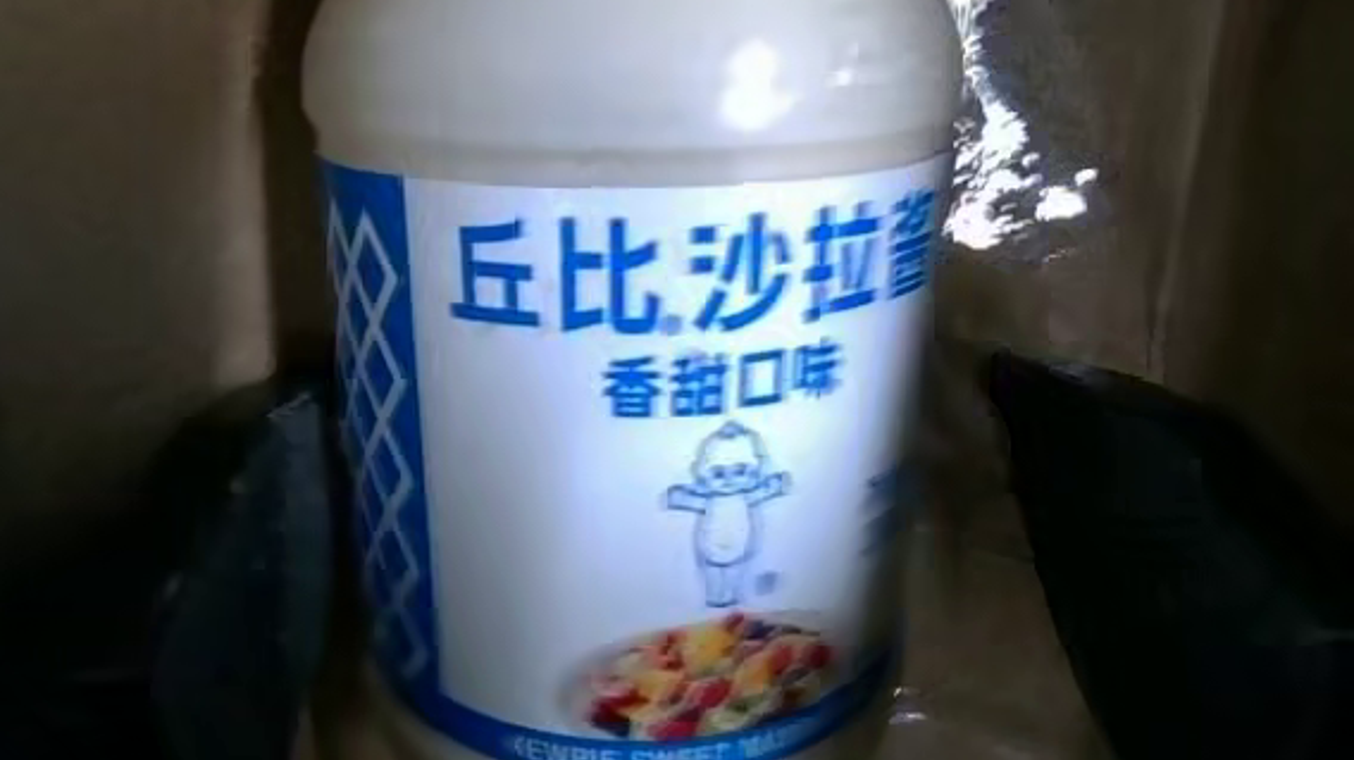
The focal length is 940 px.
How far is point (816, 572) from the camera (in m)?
0.075
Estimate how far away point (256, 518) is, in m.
0.072
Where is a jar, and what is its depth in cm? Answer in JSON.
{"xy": [628, 351], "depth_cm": 6.6}
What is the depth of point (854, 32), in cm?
6.4
